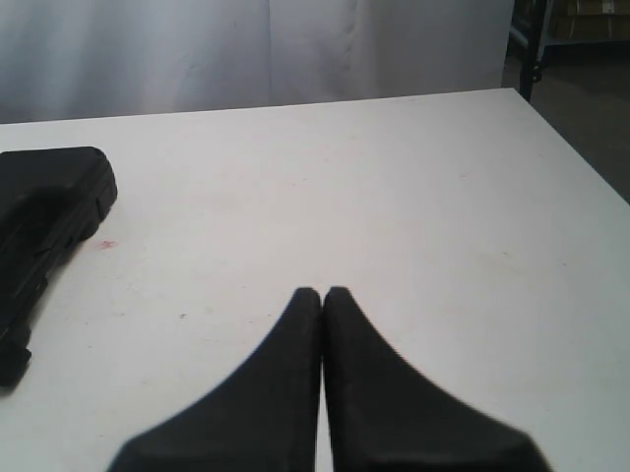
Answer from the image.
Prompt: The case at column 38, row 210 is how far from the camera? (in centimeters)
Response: It's roughly 41.6 cm from the lens.

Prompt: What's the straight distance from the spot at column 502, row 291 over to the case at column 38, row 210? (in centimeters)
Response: Looks like 38.4 cm.

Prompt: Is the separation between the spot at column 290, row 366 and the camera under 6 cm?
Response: no

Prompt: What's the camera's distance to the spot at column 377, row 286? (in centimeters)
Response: Somewhere near 37.8 cm.

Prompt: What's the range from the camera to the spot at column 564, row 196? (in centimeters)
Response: Somewhere near 46.5 cm.

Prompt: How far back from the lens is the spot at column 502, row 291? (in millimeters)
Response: 367 mm from the camera.

